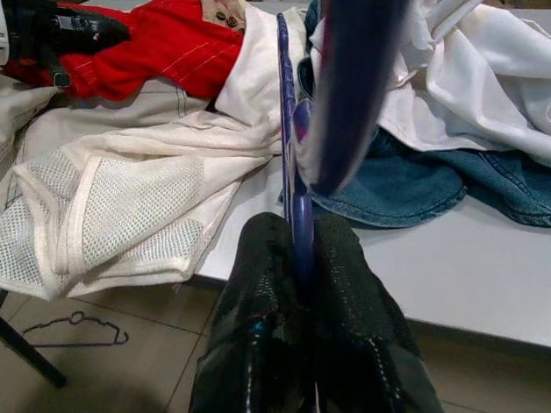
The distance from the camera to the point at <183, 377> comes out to 866 millimeters.
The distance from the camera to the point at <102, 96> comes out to 305 millimeters.
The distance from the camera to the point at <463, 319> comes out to 206 millimeters.
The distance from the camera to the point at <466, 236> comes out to 249 millimeters.
